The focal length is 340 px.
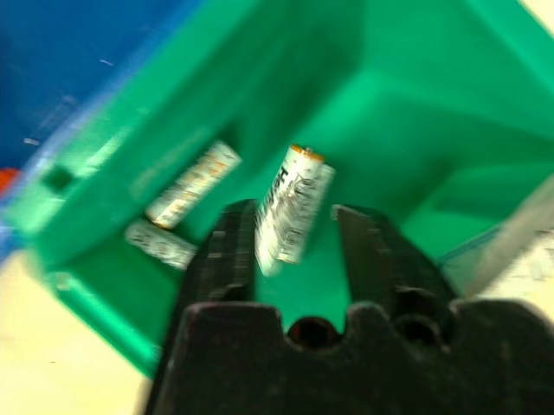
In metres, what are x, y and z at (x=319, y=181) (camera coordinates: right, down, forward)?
(0.021, -0.011, 0.153)

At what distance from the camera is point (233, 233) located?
0.084 m

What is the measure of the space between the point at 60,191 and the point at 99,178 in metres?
0.011

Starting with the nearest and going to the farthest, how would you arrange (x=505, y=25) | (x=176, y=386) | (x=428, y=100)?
(x=176, y=386), (x=505, y=25), (x=428, y=100)

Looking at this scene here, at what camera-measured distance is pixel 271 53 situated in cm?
13.5

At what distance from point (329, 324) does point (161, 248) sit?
0.355ft

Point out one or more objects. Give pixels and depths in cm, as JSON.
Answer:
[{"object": "batteries", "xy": [293, 203], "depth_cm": 15.4}]

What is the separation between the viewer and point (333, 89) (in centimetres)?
16.0

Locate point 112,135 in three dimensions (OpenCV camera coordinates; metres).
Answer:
(-0.043, -0.019, 0.092)

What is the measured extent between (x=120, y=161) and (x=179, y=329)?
6.0 centimetres

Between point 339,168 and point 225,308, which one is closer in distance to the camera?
point 225,308

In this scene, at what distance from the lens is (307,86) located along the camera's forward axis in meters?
0.158

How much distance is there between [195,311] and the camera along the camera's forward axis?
0.208 feet

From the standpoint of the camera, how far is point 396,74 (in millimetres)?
144

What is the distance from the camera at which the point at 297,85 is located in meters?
0.156

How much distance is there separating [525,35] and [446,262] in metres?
0.064

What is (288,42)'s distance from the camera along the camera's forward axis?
0.137m

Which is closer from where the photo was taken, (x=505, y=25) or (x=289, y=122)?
(x=505, y=25)
